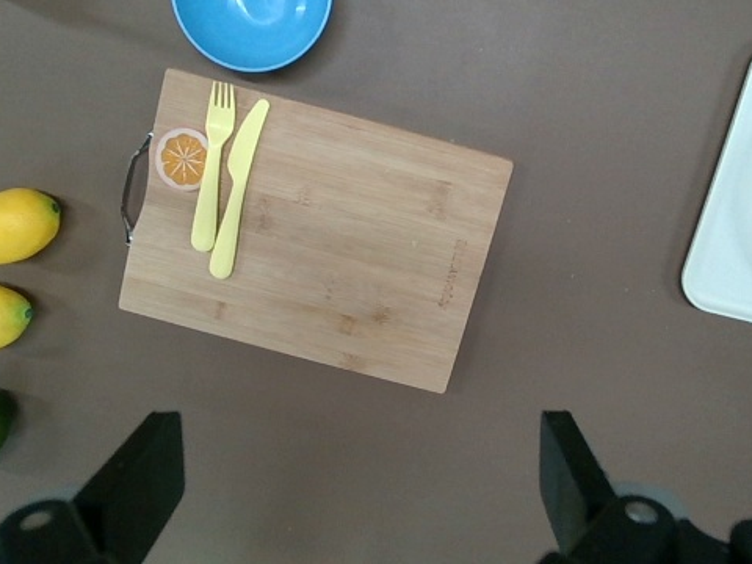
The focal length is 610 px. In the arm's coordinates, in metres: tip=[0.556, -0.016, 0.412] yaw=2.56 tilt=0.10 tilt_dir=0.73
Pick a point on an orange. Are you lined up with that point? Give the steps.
Orange: at (182, 149)
Where the gripper would land: (401, 181)
Gap right in the picture ≈ -0.200 m
Gap up in the picture ≈ 0.033 m
Picture right, in the arm's axes = (cos(yaw), sin(yaw)) = (cos(2.56), sin(2.56)) = (-0.836, 0.549)
Picture up, in the arm's axes = (-sin(yaw), cos(yaw)) = (-0.549, -0.836)
Move = gap right · picture right + gap up · picture up = -0.200 · (-0.836, 0.549) + 0.033 · (-0.549, -0.836) = (0.149, -0.137) m
Target = tip + move = (0.556, -0.016) + (0.149, -0.137) = (0.705, -0.153) m
Length of the move = √(0.149² + (-0.137)²) = 0.202 m
Lined up (within 0.02 m)? 0.202 ≥ 0.02, so no
